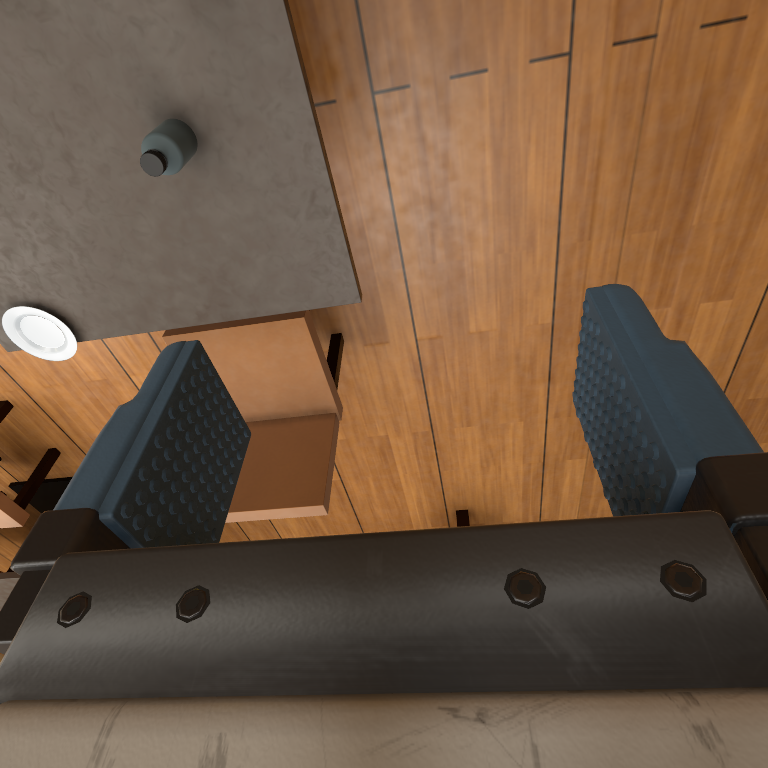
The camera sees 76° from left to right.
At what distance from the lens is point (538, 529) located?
0.209ft

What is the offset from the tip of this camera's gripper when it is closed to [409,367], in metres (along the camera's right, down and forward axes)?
(0.119, -0.075, 2.196)

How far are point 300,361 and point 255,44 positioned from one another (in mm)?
998

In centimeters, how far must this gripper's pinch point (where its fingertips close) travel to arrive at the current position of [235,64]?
95.4

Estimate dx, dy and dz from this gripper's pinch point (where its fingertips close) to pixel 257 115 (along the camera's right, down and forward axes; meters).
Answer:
(-0.240, -0.500, 0.782)

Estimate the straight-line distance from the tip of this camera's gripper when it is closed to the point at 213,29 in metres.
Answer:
0.959

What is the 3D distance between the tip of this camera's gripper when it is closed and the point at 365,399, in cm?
235.8

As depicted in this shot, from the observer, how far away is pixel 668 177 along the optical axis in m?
1.687

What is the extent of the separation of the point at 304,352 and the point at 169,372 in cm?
156.8

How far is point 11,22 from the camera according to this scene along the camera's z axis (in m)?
0.825

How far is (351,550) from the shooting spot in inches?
2.62

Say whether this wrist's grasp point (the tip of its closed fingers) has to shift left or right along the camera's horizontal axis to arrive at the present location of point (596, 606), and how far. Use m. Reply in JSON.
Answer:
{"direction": "right", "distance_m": 0.022}

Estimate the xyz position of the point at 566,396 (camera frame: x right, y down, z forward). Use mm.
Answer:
(911, 62, 2431)

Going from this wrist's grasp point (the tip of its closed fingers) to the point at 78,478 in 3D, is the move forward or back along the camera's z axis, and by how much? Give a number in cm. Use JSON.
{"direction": "back", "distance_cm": 3.6}

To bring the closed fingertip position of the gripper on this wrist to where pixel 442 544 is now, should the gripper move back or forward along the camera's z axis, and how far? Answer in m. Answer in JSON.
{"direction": "back", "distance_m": 0.067}

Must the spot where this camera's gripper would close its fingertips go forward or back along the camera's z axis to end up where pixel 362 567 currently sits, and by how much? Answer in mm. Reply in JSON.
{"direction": "back", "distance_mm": 67}

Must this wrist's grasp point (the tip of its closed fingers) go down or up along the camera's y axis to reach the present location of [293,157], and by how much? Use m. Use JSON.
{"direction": "up", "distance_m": 0.445}

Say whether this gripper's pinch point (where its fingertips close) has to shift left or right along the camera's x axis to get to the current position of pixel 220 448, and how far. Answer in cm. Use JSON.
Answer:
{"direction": "left", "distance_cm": 4.6}

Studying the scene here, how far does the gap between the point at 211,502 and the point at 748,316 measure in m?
2.540

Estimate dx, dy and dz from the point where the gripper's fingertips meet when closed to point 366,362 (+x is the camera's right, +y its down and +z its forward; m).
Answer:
(-0.086, -0.099, 2.182)
